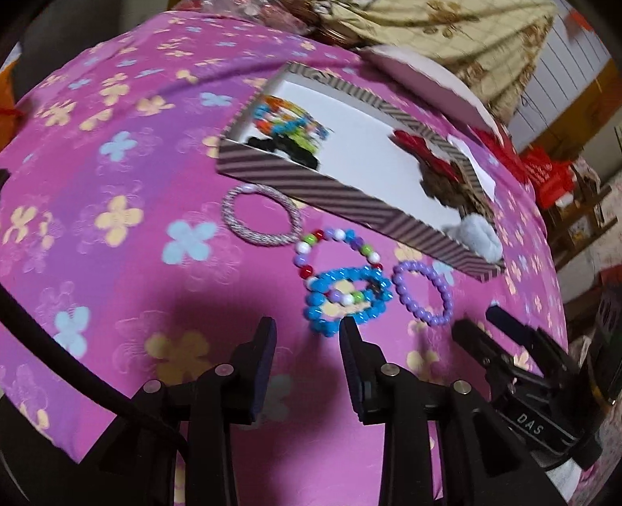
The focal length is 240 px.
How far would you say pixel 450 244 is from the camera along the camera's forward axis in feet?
0.675

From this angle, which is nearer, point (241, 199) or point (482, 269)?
point (241, 199)

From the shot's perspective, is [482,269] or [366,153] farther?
[366,153]

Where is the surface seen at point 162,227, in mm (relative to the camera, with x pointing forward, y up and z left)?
(149, 19, 105)

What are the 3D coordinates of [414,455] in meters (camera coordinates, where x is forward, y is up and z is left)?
(0.039, -0.048, -0.025)

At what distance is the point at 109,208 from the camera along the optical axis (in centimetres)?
13.7

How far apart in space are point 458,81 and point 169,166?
66.2 cm

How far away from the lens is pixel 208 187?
17.7cm

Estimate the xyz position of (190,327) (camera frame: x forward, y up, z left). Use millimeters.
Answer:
(130, -45, 73)

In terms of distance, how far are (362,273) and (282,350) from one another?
0.082m

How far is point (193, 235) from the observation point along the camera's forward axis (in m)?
0.156

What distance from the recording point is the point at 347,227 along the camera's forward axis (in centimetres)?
20.8

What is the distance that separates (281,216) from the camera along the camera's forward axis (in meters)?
0.189

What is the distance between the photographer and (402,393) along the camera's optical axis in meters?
0.062

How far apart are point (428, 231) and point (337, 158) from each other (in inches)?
4.77

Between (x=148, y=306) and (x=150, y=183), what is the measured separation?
0.100 metres

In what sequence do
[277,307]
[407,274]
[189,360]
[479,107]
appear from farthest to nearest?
1. [479,107]
2. [407,274]
3. [277,307]
4. [189,360]

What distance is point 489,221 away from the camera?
272 mm

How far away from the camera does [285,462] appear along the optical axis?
110mm

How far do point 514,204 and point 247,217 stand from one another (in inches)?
27.41

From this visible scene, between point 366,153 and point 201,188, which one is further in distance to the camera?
point 366,153

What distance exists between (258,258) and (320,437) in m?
0.130

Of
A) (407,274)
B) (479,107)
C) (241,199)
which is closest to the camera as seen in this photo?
(241,199)
